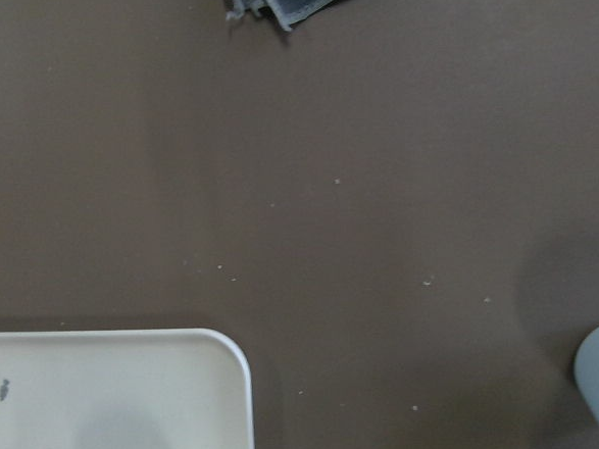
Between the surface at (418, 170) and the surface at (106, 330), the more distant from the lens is the surface at (106, 330).
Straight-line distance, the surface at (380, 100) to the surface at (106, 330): 24 cm.
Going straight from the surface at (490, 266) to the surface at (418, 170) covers 7 cm.
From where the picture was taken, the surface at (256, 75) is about 31 cm away.
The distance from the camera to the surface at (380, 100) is 29 cm.
